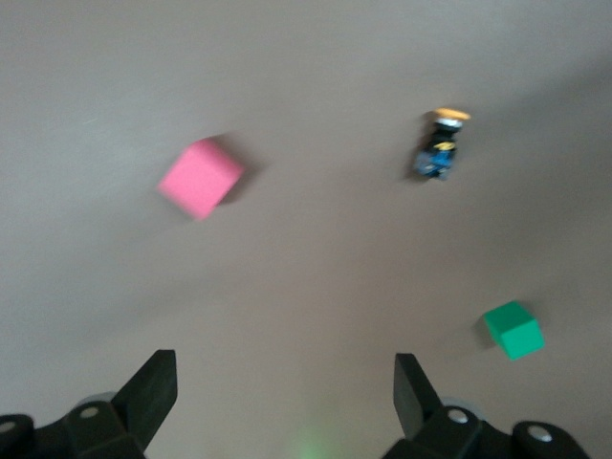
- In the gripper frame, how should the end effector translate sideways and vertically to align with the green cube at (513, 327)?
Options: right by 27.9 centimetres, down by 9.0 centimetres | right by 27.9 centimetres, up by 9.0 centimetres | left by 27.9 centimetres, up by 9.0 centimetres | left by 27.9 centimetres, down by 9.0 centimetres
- right by 27.9 centimetres, down by 9.0 centimetres
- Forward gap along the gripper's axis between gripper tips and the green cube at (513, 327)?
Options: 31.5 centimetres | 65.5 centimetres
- 31.5 centimetres
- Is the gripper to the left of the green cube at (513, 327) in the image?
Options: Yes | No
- Yes
